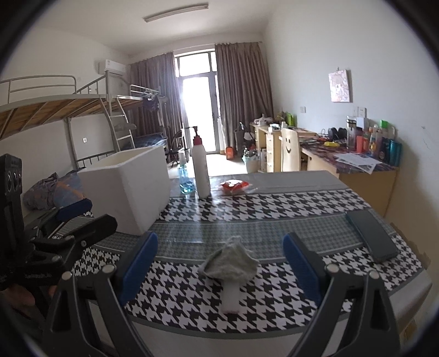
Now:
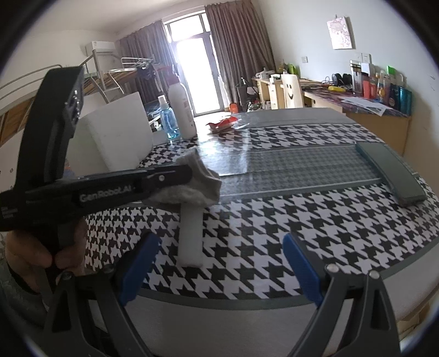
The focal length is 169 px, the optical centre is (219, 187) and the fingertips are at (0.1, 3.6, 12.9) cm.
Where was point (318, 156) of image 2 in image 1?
[316, 226]
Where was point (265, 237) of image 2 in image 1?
[280, 291]
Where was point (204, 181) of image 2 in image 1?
[247, 261]
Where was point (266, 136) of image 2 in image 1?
[274, 205]
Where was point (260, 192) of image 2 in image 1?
[274, 258]
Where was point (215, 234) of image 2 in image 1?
[245, 290]
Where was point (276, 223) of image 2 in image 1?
[287, 281]
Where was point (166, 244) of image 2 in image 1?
[207, 297]
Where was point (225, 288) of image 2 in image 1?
[258, 325]
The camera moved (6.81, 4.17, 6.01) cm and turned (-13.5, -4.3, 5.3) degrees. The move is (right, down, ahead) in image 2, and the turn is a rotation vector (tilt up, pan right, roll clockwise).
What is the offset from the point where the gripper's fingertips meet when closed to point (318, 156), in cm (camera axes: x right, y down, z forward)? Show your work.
In image 1: (316, 226)
Lens distortion: too large to triangulate
Depth by eye ≈ 23.6 cm
Right of the camera ≈ 16.1 cm
Down from the camera ≈ -5.0 cm
Offset = (right, down, depth) - fingertips = (16.1, -5.0, 23.6) - (0.1, 3.6, 12.9) = (16.0, -8.6, 10.7) cm
Is that point where the fingertips would close? no
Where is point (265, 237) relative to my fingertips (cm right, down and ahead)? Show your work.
In image 1: (280, 291)
Lens distortion: too large to triangulate
Depth by eye ≈ 15.2 cm
Right of the camera ≈ 4.4 cm
Down from the camera ≈ 4.8 cm
Offset = (right, down, depth) - fingertips = (4.4, 4.8, 15.2) - (0.1, 3.6, 12.9) = (4.3, 1.2, 2.3) cm
Is that point where the fingertips would close? no
